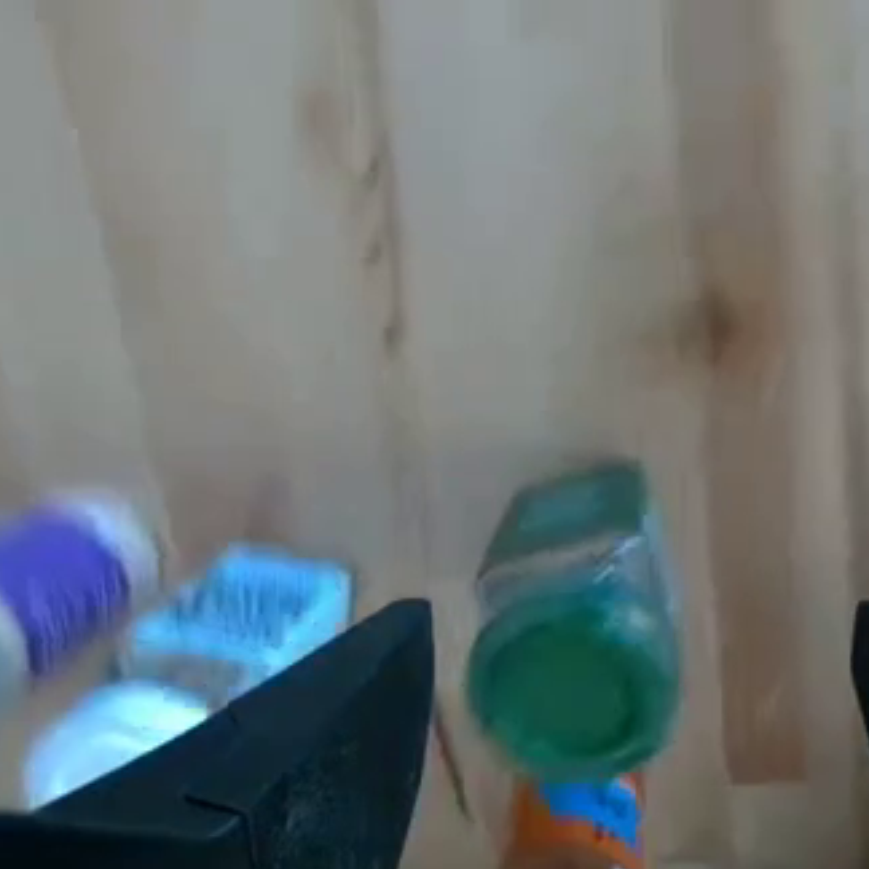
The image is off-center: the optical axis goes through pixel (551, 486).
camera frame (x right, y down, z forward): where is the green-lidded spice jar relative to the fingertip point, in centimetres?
(-0.8, 1.6, 7.1)
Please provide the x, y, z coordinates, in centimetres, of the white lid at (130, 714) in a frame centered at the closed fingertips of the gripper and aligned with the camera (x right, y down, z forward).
(-11.0, 3.3, 8.8)
